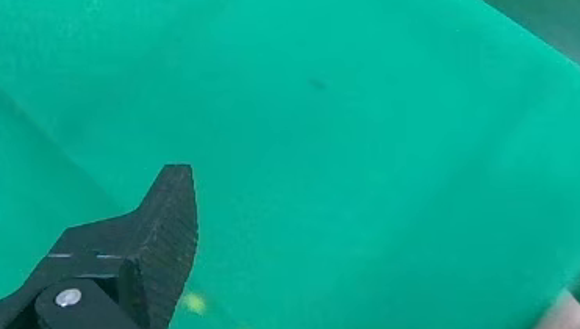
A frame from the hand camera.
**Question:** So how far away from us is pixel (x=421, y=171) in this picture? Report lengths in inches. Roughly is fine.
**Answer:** roughly 20 in

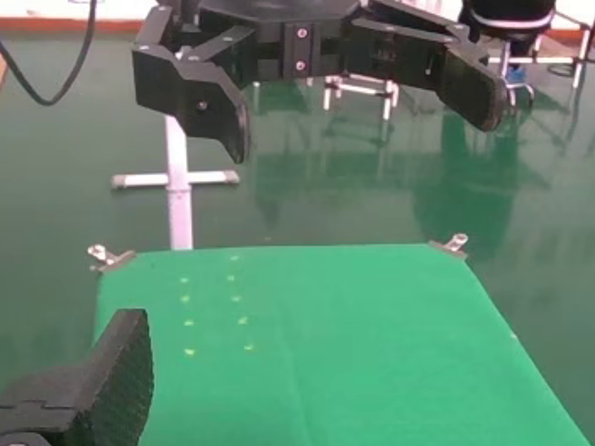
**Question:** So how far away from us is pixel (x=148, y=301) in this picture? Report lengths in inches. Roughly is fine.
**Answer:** roughly 44 in

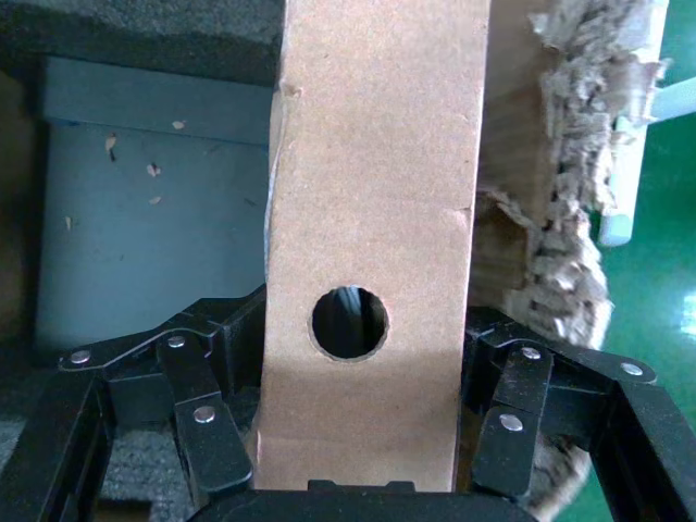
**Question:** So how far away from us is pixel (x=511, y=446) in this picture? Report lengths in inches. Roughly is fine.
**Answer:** roughly 3 in

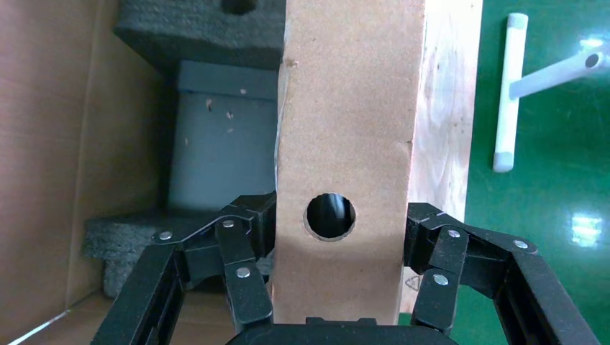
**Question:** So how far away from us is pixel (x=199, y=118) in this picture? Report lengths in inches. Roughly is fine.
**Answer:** roughly 17 in

